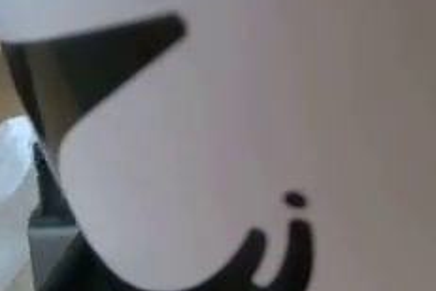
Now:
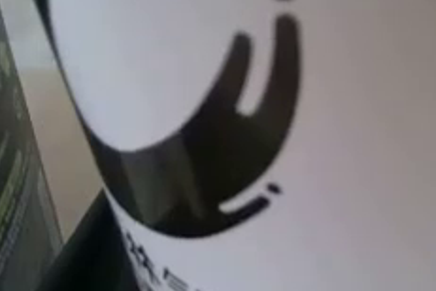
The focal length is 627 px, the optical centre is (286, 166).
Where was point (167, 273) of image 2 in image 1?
moved
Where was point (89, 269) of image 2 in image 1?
on the gripper
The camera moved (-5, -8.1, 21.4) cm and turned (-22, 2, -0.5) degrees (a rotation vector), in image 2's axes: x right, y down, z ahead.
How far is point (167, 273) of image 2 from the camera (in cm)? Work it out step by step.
In image 1: it moved, so can't triangulate
Estimated depth ~ 6.7 cm
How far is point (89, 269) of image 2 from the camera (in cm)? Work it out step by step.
In image 1: it moves with the camera, so can't triangulate
Estimated depth ~ 9.4 cm
